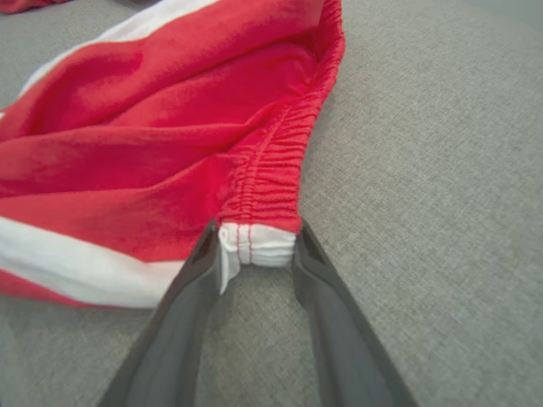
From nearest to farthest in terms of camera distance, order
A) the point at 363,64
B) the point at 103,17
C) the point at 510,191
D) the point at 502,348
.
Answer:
1. the point at 502,348
2. the point at 510,191
3. the point at 363,64
4. the point at 103,17

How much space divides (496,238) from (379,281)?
4.6 cm

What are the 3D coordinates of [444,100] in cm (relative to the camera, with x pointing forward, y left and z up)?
(14.6, -8.7, 5.1)

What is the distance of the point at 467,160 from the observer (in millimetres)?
123

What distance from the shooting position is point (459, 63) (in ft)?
0.553

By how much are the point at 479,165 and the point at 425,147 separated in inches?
0.87

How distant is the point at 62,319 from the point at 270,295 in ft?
0.265

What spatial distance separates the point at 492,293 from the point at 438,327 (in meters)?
0.022

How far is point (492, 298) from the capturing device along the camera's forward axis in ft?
0.305

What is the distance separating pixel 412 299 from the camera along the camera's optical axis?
93 mm

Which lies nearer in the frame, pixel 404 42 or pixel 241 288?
pixel 241 288

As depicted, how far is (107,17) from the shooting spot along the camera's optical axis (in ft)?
0.693

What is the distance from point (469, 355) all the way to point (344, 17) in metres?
0.210

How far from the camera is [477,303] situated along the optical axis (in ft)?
0.303

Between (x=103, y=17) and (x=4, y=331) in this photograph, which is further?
(x=103, y=17)

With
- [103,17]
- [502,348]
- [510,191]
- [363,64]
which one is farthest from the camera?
[103,17]

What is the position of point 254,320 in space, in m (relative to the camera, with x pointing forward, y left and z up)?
(0.092, 0.005, -0.039)

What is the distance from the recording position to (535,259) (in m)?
0.100

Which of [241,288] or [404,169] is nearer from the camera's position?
[241,288]

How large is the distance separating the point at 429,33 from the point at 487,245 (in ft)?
0.519

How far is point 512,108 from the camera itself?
14.6cm

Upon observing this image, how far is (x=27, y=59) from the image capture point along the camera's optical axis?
196mm

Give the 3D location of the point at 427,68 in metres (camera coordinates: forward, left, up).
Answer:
(0.163, -0.088, 0.076)
